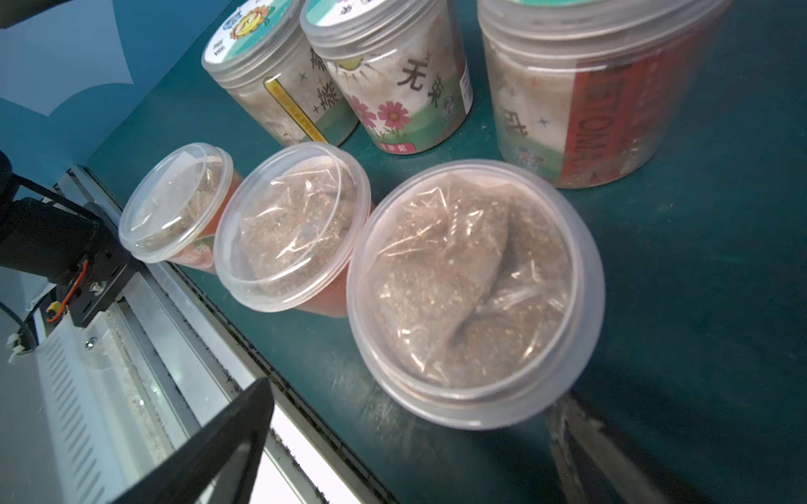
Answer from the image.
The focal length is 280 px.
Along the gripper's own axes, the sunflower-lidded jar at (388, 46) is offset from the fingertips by 0.4 inches to the left, 4.2 inches up and 4.3 inches forward.
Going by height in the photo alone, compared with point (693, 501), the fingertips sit higher.
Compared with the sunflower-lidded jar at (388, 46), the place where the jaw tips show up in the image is lower.
